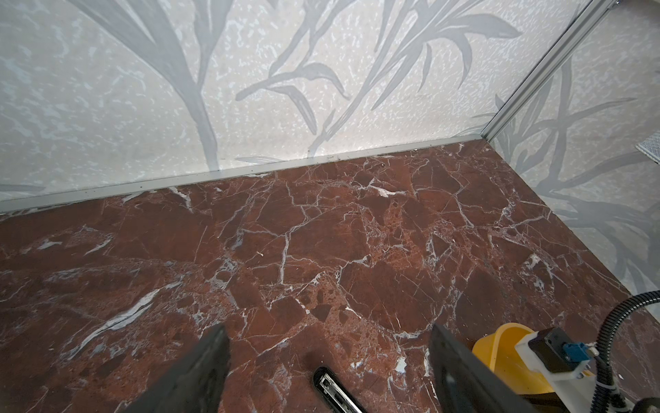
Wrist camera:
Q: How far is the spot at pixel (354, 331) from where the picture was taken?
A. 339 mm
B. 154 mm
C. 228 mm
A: A
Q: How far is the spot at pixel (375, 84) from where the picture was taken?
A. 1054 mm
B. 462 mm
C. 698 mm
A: B
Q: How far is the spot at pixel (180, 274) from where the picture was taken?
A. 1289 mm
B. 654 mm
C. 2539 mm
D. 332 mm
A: D
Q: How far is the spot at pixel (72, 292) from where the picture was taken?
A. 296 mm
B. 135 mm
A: A
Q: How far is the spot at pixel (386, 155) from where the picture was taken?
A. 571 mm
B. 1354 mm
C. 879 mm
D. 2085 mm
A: A
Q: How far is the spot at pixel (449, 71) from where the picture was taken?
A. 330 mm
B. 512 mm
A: B
